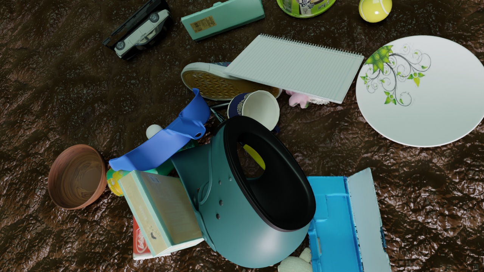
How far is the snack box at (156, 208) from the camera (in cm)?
64.3
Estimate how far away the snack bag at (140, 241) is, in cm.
73.5
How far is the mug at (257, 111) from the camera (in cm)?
72.3
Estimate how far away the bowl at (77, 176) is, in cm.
80.0
